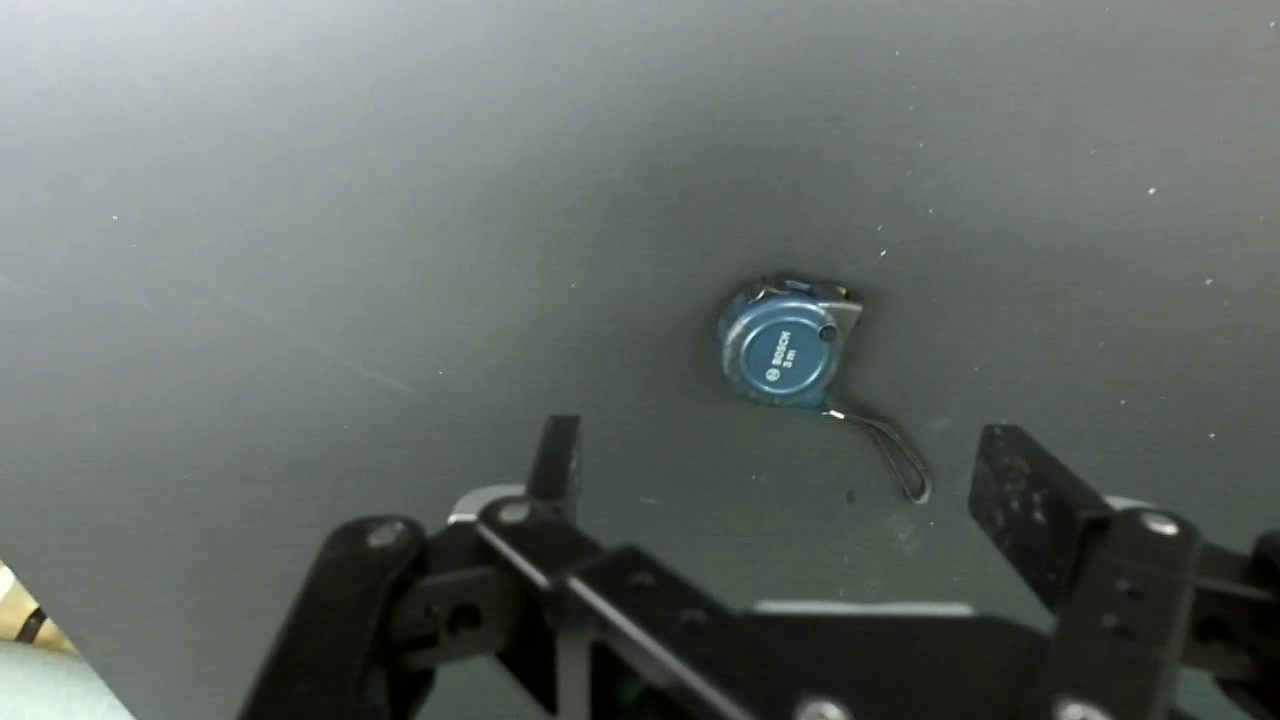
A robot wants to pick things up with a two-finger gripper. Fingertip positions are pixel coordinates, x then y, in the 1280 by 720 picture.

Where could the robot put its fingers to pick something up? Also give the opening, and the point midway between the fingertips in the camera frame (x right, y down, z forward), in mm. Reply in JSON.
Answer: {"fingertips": [[701, 354], [877, 303]], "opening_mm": 90, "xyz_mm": [72, -17, 369]}

